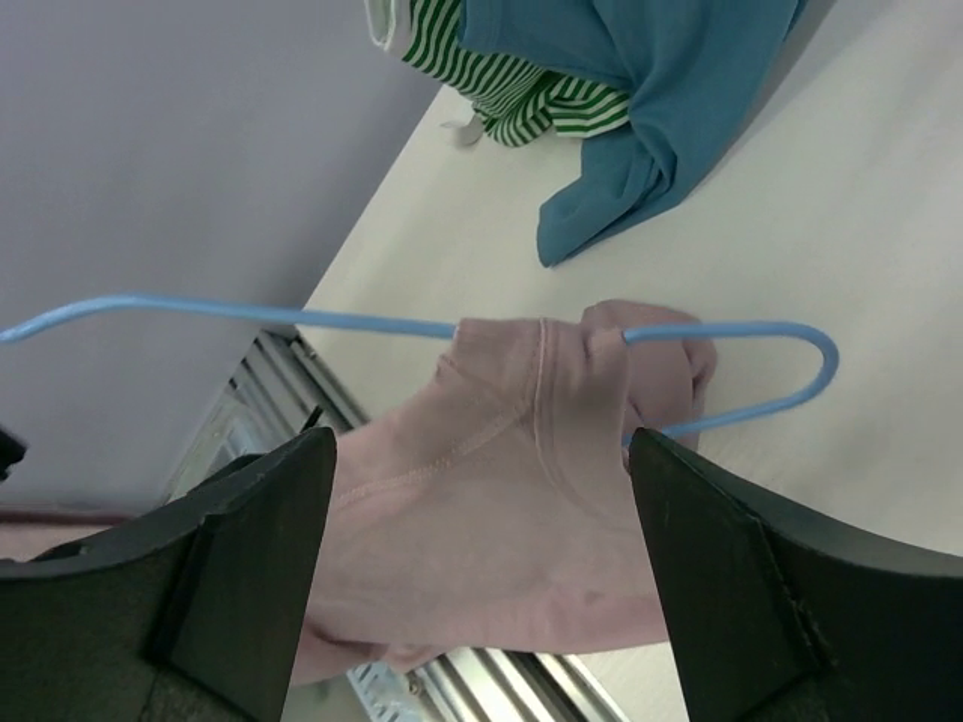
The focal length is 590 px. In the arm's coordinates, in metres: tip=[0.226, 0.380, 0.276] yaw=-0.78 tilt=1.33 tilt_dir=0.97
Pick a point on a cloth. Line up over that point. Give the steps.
Cloth: pixel (689, 60)
Going straight down, the gripper lands at: (524, 459)
Offset right in the picture ≈ 0.035 m
Offset up in the picture ≈ 0.285 m
Picture right, in the arm's axes = (cos(yaw), sin(yaw)) = (cos(-0.78), sin(-0.78)) = (0.711, -0.703)
Picture up, in the arm's axes = (-sin(yaw), cos(yaw)) = (0.703, 0.711)
Move = offset right * picture right + offset up * picture up = 0.035 * (0.711, -0.703) + 0.285 * (0.703, 0.711) = (0.225, 0.178) m
Target = tip + move = (0.226, 0.380) + (0.225, 0.178) = (0.451, 0.558) m
Distance to move = sqrt(0.225^2 + 0.178^2) = 0.287 m
Lined up already (within 0.02 m)? 0.287 >= 0.02, so no
